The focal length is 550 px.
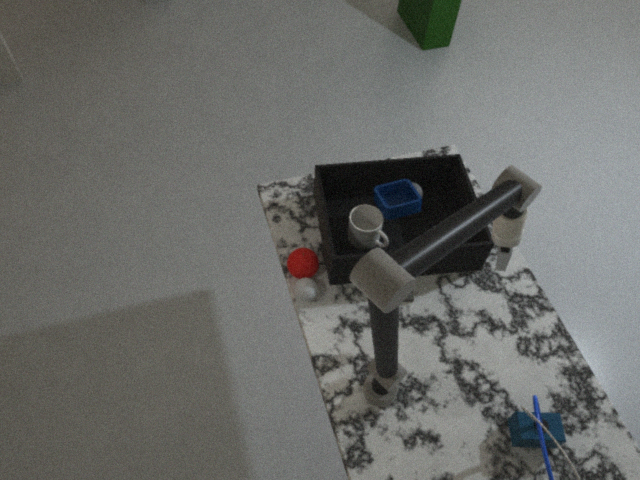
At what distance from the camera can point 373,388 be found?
1198mm

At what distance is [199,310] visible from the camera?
2127 millimetres

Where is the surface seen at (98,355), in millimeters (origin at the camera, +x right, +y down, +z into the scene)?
(-806, 420, 2006)

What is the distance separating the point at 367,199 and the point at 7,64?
86.26 inches

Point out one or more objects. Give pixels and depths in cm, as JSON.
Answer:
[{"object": "tray", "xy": [397, 199], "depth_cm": 145.6}]

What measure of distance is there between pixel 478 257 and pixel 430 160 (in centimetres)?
30.0

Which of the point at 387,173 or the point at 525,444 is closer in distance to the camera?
the point at 525,444

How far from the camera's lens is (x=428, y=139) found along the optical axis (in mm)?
2710

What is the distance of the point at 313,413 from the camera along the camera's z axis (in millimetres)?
1917

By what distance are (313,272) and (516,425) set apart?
1.857ft

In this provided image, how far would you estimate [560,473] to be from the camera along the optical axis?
1.154m

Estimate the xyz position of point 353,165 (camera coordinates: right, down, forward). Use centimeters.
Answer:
(8.9, -19.9, 147.0)

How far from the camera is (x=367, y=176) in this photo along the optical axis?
4.972ft

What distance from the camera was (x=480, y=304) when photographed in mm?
1378

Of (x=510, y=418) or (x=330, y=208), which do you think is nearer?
(x=510, y=418)

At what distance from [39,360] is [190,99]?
1454mm

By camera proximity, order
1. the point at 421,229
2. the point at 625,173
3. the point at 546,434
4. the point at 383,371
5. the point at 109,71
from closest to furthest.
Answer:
the point at 383,371 → the point at 546,434 → the point at 421,229 → the point at 625,173 → the point at 109,71

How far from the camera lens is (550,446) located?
116.8cm
